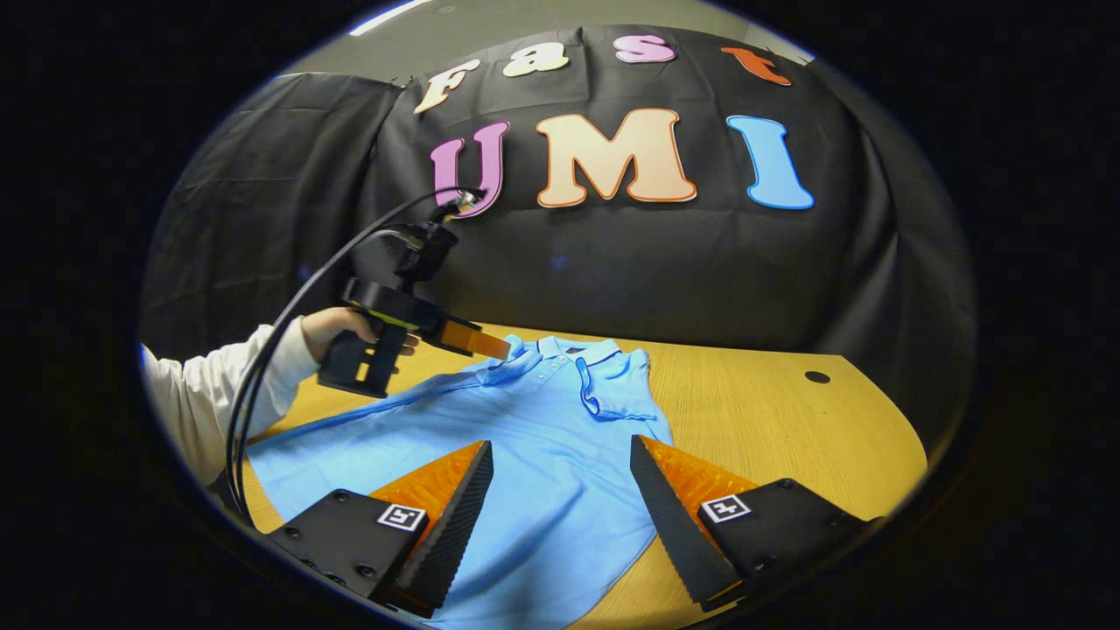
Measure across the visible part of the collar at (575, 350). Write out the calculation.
Real span ≈ 14.9 cm
Opposite edges: (537, 348), (615, 353)
Span in the image = √((615 − 537)² + (353 − 348)²) = 78 px
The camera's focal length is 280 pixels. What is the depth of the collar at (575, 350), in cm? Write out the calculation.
Depth = focal length × real span ÷ span in the image = 280 × 14.9 ÷ 78 = 53.5 cm
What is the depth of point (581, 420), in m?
0.307
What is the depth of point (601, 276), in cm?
61.7
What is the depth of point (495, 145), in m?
0.574
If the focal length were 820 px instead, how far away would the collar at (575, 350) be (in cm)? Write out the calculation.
Depth = focal length × real span ÷ span in the image = 820 × 14.9 ÷ 78 = 156.6 cm
